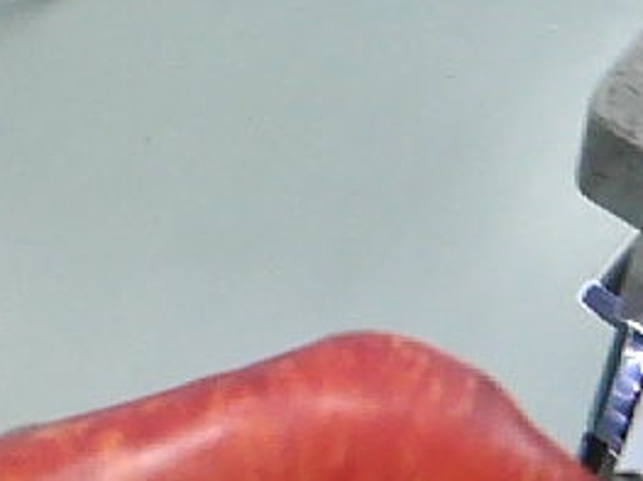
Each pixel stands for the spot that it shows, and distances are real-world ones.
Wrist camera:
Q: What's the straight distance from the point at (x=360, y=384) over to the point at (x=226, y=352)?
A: 111.3 centimetres
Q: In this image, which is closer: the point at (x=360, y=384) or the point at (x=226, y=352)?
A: the point at (x=360, y=384)
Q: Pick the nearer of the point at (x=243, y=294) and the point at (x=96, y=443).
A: the point at (x=96, y=443)
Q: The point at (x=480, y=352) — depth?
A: 116.3 centimetres
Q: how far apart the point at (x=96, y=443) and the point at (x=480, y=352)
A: 109.4 centimetres
